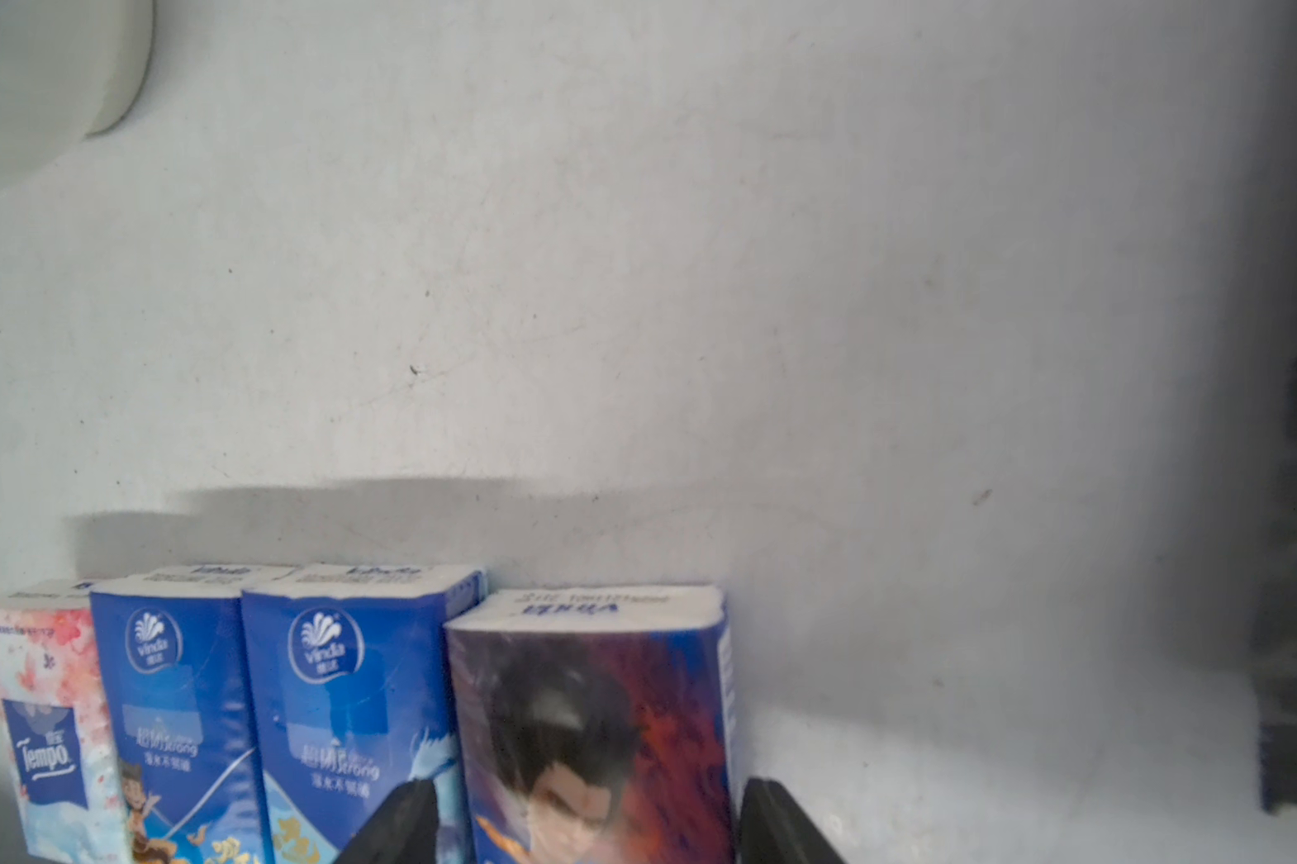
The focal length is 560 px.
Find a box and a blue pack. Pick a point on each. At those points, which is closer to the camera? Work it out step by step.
Box: pixel (590, 676), depth ≈ 9.5 cm
Blue pack: pixel (166, 617), depth ≈ 13.0 cm
Comparison: 9.5 < 13.0
Closer to the camera: box
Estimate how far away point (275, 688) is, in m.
0.121
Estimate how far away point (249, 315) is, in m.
0.143
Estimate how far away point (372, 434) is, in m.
0.135
